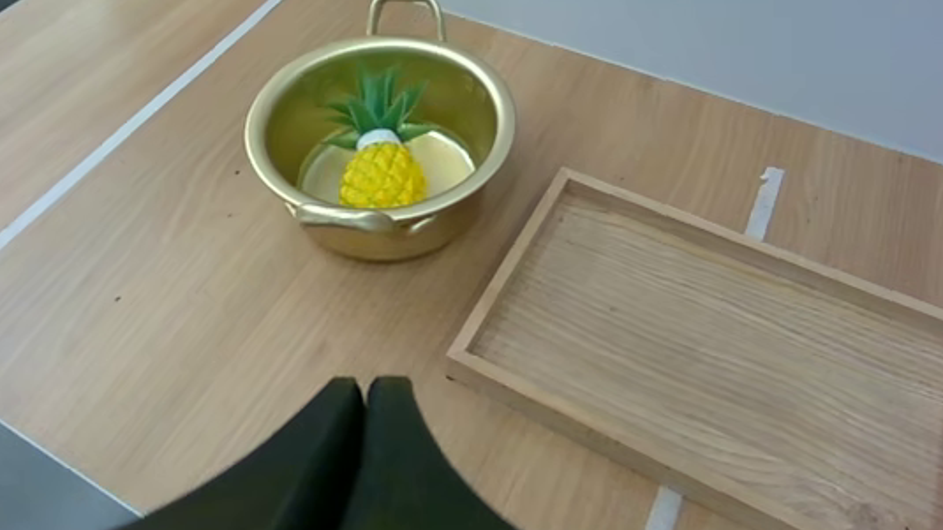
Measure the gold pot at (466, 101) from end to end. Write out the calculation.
Physical span ≈ 15.9 cm
Edge pixels: (315, 51), (465, 227)
Apparent span = √((465 − 315)² + (227 − 51)²) = 231 px
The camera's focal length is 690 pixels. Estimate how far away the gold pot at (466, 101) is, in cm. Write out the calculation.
Depth = focal length × physical span ÷ apparent span = 690 × 15.9 ÷ 231 = 47.5 cm
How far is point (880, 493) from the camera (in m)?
0.336
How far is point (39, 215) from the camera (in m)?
0.471
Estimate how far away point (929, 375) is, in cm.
37.3
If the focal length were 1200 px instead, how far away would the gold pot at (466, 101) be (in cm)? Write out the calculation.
Depth = focal length × physical span ÷ apparent span = 1200 × 15.9 ÷ 231 = 82.6 cm
